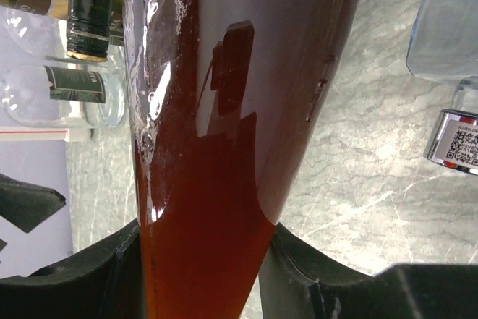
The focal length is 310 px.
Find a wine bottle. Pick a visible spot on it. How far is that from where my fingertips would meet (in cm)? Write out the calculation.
Where the fingertips would meet: at (209, 211), depth ≈ 14.9 cm
Wine bottle: at (40, 93), depth ≈ 44.4 cm
Forward = object depth - fingertip depth = 44.4 - 14.9 = 29.5 cm
Right of the fingertips ≈ -25.2 cm
Down from the fingertips ≈ -13.0 cm
Total distance = √(forward² + right² + down²) = √(29.5² + (-25.2)² + (-13.0)²) = 40.9 cm
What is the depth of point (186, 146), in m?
0.08
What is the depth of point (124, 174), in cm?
54.2
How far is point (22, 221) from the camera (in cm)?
25.7
